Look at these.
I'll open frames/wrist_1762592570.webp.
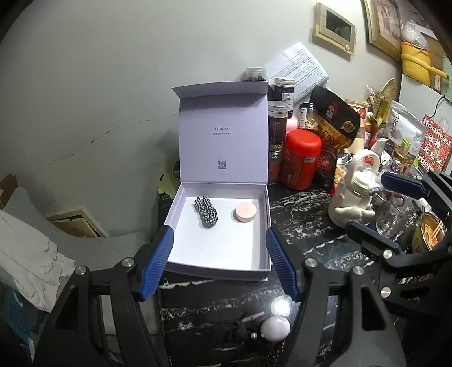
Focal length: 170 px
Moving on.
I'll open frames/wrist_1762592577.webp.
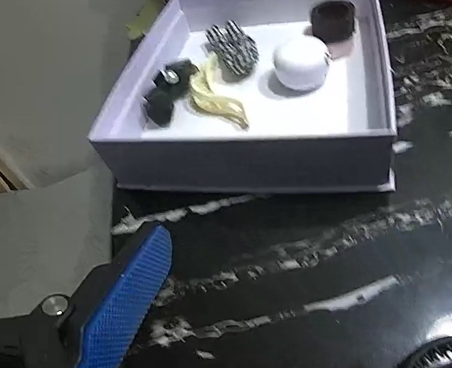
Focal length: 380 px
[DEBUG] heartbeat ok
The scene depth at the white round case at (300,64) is 30 centimeters.
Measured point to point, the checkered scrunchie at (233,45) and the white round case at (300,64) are 9 centimeters apart.
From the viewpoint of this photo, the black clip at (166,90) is 33 centimeters away.
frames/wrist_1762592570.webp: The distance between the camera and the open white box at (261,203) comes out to 44 centimeters.
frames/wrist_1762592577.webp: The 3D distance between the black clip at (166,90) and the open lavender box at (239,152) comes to 12 centimeters.
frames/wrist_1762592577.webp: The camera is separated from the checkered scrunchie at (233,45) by 37 centimeters.
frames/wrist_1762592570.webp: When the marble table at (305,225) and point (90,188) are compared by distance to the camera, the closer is the marble table at (305,225).
